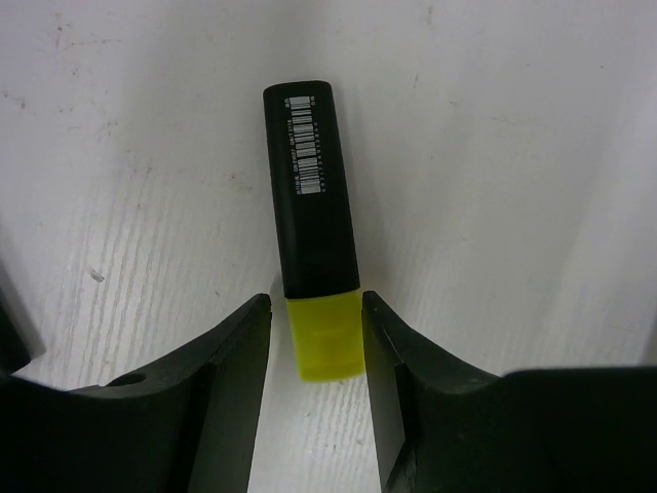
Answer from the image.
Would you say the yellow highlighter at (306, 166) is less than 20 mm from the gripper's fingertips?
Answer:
no
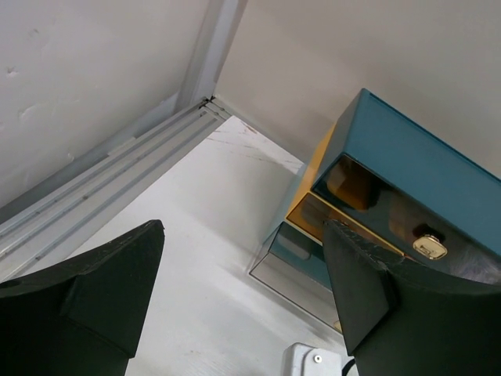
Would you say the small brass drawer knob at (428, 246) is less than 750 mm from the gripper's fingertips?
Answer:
yes
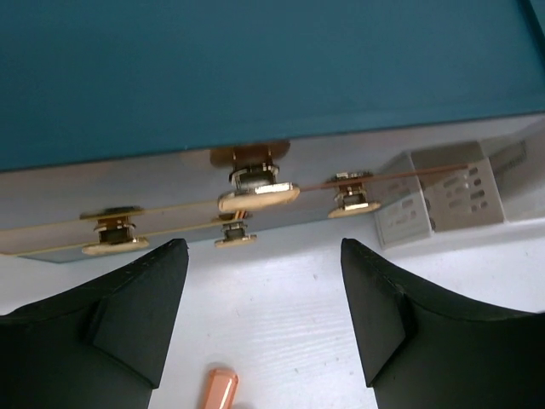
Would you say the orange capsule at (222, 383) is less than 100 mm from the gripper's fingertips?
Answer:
no
